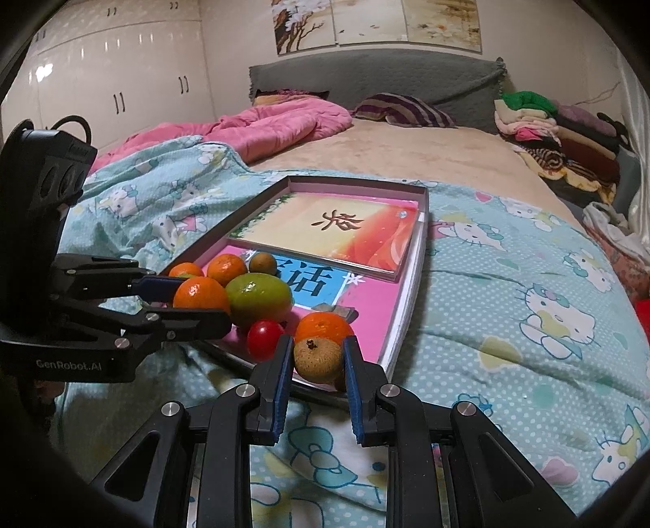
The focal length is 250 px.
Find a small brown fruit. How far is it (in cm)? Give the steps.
Position in the image: (317, 356)
Edges: (318, 337), (318, 383)
Apparent span = 383 − 337 = 46 px
Real span ≈ 2.3 cm
Distance from the camera = focal length × real span ÷ apparent span = 250 × 2.3 ÷ 46 = 12.5 cm
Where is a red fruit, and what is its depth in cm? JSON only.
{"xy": [263, 338], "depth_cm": 15.4}
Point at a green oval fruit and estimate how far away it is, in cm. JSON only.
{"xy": [256, 295], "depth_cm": 16.7}
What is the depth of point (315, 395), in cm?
12.5
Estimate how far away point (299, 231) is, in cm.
28.2
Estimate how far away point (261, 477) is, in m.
0.11
